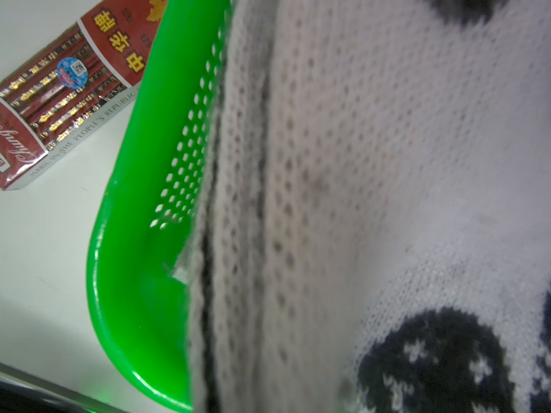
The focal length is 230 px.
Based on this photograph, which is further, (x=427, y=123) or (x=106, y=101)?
(x=106, y=101)

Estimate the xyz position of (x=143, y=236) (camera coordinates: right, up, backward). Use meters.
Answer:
(-0.059, -0.012, -0.100)

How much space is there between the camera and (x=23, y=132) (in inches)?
5.53

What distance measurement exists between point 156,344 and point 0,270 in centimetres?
15.7

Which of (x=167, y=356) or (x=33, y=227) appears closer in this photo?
(x=167, y=356)

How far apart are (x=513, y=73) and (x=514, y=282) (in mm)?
63

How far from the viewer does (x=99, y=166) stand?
6.48 inches

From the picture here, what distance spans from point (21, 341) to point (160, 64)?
0.236 m

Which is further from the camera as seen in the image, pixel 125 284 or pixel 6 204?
pixel 6 204

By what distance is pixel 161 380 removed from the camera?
0.339ft

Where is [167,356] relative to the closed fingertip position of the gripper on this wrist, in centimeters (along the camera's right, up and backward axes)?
(-4.7, -1.9, -1.4)

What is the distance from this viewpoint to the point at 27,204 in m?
0.158

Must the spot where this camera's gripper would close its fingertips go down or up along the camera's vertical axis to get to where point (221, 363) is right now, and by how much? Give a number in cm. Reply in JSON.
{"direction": "up", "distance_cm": 2.2}

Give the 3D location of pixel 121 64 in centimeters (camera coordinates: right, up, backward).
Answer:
(-10.3, 8.9, -14.8)

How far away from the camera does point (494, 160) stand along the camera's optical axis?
6.8cm

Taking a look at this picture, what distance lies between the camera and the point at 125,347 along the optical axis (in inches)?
3.84

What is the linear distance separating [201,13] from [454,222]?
0.355 feet

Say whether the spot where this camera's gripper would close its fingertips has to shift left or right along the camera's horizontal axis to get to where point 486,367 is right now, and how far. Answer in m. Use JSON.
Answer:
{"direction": "right", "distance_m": 0.077}

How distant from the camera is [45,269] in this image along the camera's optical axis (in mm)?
167

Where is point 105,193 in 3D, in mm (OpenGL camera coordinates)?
(-62, 5, -81)

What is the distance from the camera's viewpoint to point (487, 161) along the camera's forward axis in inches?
2.66

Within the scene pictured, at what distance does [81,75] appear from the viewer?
14.4cm

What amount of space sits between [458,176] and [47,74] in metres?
0.223

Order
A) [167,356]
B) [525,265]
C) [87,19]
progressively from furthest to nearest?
[87,19]
[167,356]
[525,265]

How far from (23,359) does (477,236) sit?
30.0cm

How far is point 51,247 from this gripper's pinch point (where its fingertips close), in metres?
0.179

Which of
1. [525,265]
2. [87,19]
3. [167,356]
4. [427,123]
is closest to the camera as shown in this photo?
[427,123]
